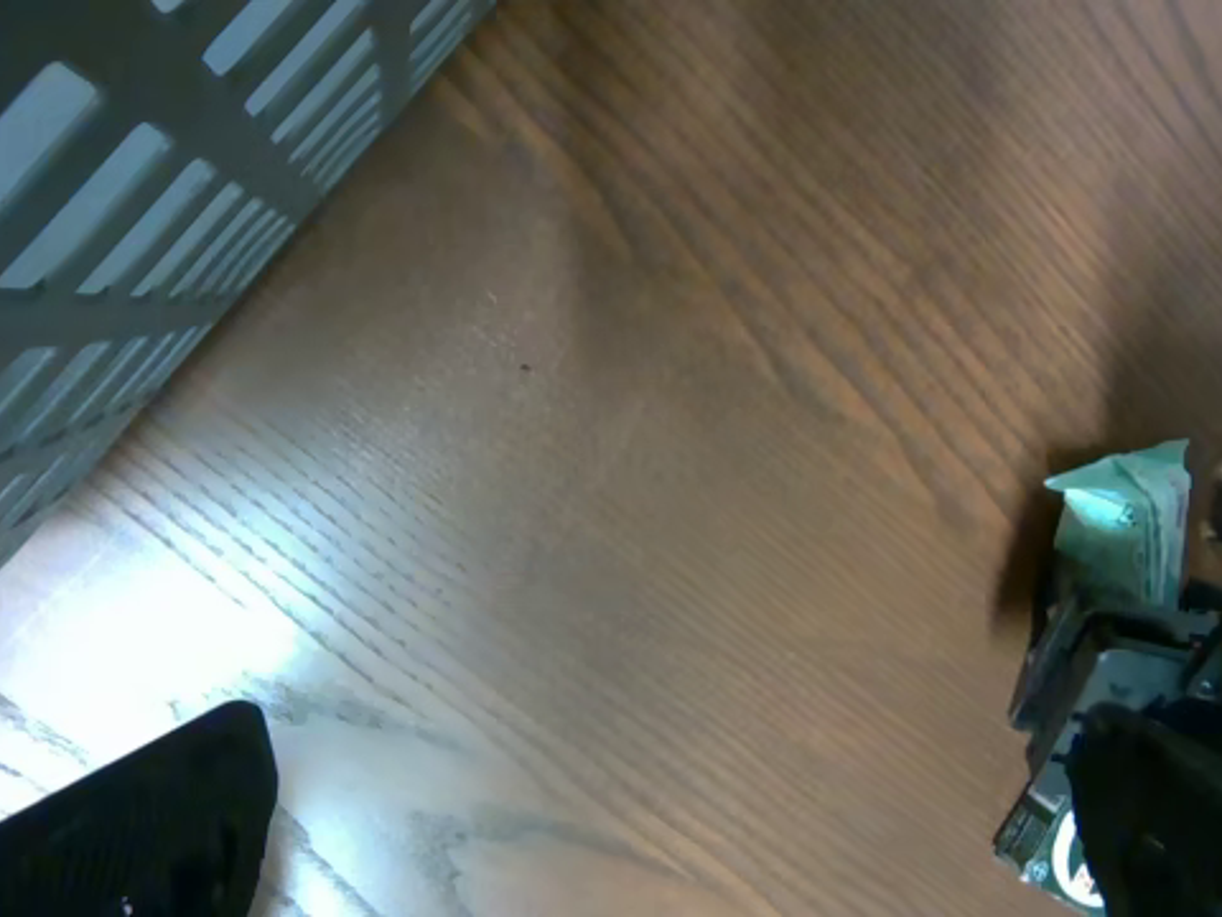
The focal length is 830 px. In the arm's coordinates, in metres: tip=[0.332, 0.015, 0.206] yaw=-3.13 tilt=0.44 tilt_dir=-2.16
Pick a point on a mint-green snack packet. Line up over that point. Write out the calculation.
Mint-green snack packet: at (1121, 533)
Going straight down, the gripper lands at: (512, 496)
Error right in the picture ≈ 0.231 m
Error up in the picture ≈ -0.016 m
Picture right, in the arm's axes = (cos(yaw), sin(yaw)) = (cos(-3.13), sin(-3.13)) = (-1.000, -0.012)
Picture up, in the arm's axes = (-sin(yaw), cos(yaw)) = (0.012, -1.000)
Move = error right × picture right + error up × picture up = 0.231 × (-1.000, -0.012) + (-0.016) × (0.012, -1.000) = (-0.231, 0.013) m
Goal = tip + move = (0.332, 0.015) + (-0.231, 0.013) = (0.101, 0.028) m
Length of the move = √((-0.231)² + 0.013²) = 0.231 m
Lined up before the move (within 0.02 m)? 0.231 ≥ 0.02, so no
